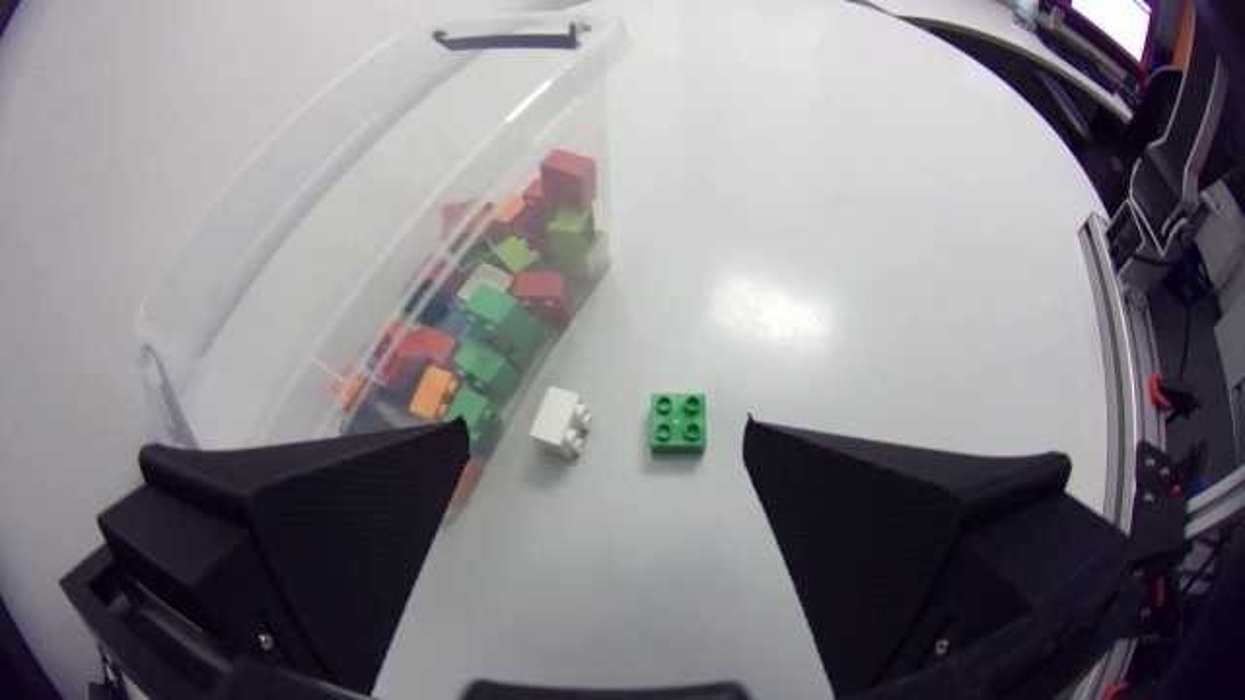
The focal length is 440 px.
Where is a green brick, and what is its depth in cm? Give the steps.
Pixel: (675, 409)
Opposite edges: (677, 393), (677, 452)
Size in pixels = 452 - 393 = 59 px
Actual size ≈ 3.4 cm
Distance = focal length · actual size / size in pixels = 440 · 3.4 / 59 = 25.4 cm
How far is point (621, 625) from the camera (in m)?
0.201
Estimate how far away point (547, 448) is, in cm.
25.4
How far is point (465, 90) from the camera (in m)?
0.278
